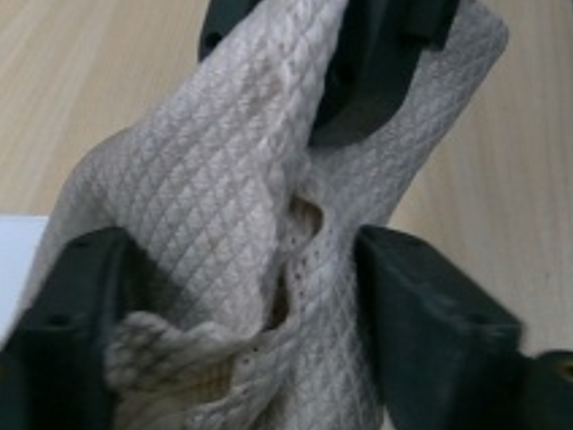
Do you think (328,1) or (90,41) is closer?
(328,1)

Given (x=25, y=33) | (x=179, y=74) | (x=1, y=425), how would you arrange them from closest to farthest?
(x=1, y=425)
(x=179, y=74)
(x=25, y=33)

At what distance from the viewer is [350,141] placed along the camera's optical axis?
4.36 inches

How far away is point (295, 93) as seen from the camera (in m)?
0.094

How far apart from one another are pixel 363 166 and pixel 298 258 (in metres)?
0.031

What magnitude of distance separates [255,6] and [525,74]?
0.508 feet

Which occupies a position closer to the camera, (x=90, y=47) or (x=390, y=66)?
(x=390, y=66)

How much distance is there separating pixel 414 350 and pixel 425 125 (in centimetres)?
5.3

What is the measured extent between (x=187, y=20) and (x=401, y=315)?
21.5cm

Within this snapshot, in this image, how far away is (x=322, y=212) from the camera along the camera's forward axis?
3.84 inches

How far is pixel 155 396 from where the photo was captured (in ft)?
0.267

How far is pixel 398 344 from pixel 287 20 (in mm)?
52

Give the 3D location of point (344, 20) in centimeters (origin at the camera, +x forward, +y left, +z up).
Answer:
(9.6, -0.9, 3.1)

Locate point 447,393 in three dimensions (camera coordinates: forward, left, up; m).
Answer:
(0.073, -0.019, -0.021)

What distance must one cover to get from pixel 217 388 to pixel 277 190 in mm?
33

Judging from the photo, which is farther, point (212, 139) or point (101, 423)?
point (212, 139)

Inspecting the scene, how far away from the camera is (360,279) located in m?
0.095

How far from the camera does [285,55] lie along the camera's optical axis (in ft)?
0.308

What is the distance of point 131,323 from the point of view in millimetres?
79

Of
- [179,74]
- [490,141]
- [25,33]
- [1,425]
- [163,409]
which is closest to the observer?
[1,425]

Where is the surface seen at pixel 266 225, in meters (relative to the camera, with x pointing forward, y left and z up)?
(0.097, 0.004, -0.002)

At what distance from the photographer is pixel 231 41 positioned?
100mm

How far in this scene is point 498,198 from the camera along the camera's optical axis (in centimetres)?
19.6
